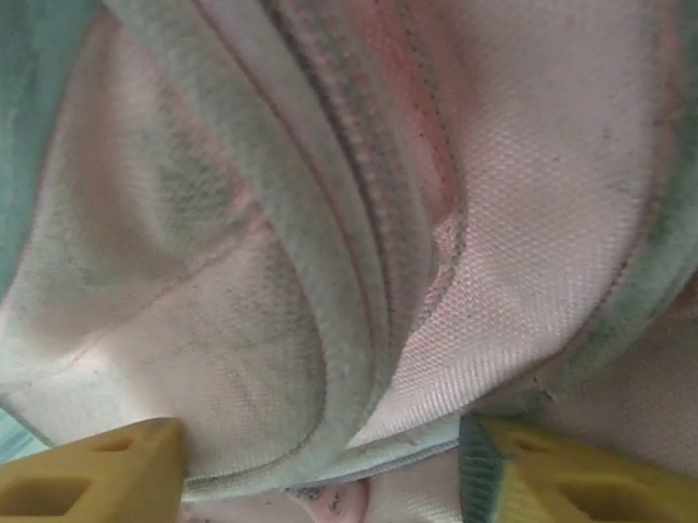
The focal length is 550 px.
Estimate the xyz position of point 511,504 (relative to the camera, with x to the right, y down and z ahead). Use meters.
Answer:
(0.021, 0.031, 0.072)

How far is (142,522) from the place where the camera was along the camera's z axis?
0.073 metres

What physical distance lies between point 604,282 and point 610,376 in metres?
0.019

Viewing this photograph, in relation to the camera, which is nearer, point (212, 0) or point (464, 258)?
point (212, 0)

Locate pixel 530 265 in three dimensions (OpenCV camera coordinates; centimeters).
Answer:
(2.3, 0.0, 7.0)

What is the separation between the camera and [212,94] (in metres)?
0.056

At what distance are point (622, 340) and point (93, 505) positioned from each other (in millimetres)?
67

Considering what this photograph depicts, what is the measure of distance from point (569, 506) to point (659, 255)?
0.101 ft

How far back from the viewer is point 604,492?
0.243 feet

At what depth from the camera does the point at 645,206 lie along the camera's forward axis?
0.062 m

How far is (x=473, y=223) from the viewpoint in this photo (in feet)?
0.237

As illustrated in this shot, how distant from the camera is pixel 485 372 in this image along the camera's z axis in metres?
0.080

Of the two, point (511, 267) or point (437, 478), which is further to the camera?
point (437, 478)

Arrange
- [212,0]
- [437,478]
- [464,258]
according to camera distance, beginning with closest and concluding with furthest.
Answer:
[212,0] < [464,258] < [437,478]

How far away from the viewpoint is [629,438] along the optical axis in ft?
0.260

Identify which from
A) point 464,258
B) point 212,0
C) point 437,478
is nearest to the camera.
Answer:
point 212,0

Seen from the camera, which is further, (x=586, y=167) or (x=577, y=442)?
(x=577, y=442)

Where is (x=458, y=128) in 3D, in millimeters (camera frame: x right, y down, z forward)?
(13, -16, 66)

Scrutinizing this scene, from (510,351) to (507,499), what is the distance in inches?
0.75

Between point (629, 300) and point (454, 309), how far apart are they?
2.2cm

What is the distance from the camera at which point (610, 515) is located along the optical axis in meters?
0.075

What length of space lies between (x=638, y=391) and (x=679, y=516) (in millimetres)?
18

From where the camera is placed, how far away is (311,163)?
2.39 inches
